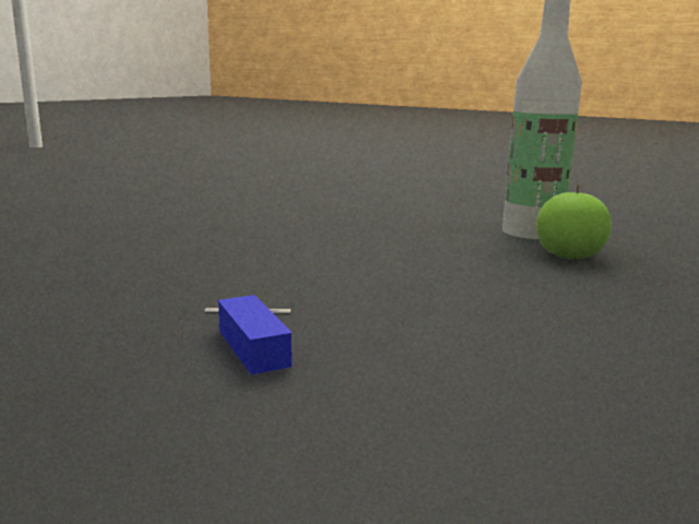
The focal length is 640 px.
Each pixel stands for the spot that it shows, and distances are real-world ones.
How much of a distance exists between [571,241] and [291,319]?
32.5cm

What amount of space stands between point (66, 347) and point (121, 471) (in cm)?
16.9

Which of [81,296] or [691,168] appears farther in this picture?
[691,168]

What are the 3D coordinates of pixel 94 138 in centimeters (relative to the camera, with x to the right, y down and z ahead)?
(-68.3, -33.2, 171.5)

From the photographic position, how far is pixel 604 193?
3.573ft

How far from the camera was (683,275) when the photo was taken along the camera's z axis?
2.153ft

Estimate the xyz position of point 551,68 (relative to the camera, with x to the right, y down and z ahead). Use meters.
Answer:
(0.231, -0.222, 0.733)

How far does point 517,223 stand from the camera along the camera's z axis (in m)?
0.792

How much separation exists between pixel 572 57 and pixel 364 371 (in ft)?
1.656

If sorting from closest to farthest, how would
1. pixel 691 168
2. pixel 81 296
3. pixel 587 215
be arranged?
pixel 81 296, pixel 587 215, pixel 691 168

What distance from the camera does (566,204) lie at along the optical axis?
675mm

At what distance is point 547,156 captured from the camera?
0.756m

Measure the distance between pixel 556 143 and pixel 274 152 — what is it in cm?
88.0

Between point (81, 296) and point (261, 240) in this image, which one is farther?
point (261, 240)

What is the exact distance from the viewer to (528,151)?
76.2 centimetres

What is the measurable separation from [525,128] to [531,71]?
65 millimetres

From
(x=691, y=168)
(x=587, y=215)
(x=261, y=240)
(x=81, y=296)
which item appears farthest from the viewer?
(x=691, y=168)

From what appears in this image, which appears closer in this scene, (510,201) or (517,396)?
(517,396)

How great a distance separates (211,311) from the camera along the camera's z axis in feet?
1.733

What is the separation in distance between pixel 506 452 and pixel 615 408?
0.093m

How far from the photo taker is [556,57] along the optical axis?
2.408 feet

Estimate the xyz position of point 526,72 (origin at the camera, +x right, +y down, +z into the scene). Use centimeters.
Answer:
(20.8, -22.2, 75.1)

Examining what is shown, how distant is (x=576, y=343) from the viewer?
487mm
